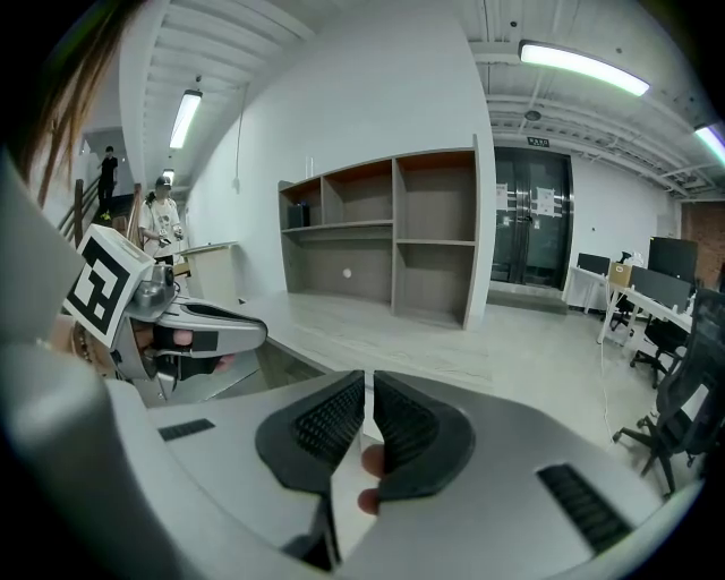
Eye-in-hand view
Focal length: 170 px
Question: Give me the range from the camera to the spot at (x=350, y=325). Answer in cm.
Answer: about 55.7 centimetres

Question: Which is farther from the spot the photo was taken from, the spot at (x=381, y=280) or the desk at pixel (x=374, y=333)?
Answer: the spot at (x=381, y=280)

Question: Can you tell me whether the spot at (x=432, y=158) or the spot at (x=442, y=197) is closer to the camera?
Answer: the spot at (x=432, y=158)

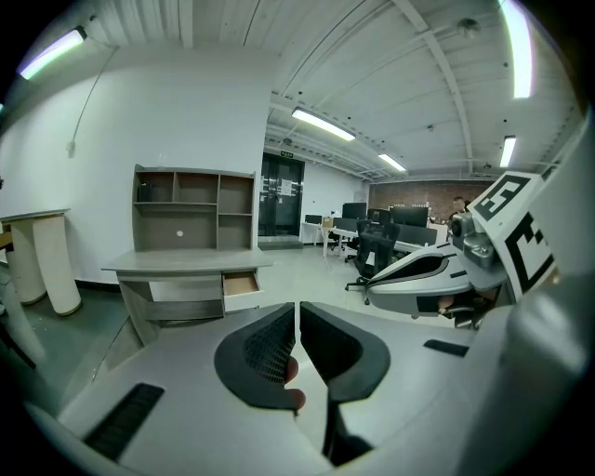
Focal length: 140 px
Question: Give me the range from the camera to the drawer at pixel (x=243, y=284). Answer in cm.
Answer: about 78.1 centimetres

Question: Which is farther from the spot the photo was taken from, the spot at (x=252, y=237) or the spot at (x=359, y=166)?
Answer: the spot at (x=359, y=166)

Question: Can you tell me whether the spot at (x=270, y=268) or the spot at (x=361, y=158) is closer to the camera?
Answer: the spot at (x=270, y=268)

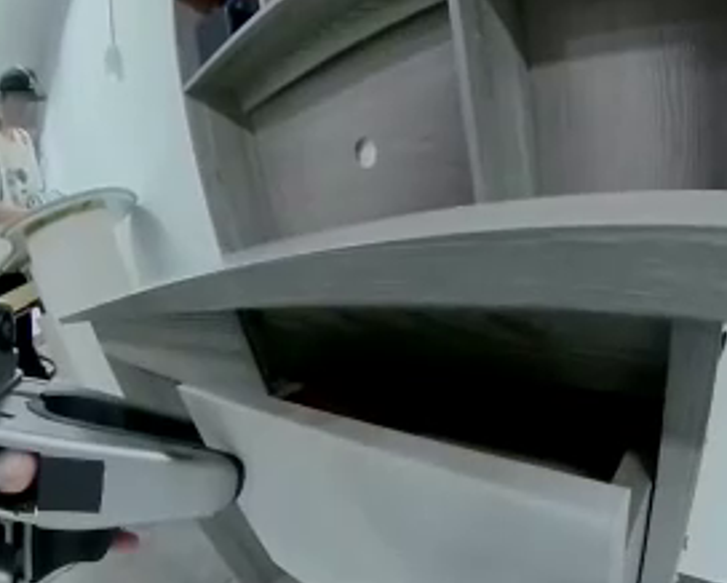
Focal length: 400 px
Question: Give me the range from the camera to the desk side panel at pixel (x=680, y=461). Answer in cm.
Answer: about 7.2 centimetres

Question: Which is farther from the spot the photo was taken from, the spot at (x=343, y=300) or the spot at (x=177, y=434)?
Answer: the spot at (x=177, y=434)

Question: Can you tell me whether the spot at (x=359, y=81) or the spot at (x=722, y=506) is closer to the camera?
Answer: the spot at (x=722, y=506)

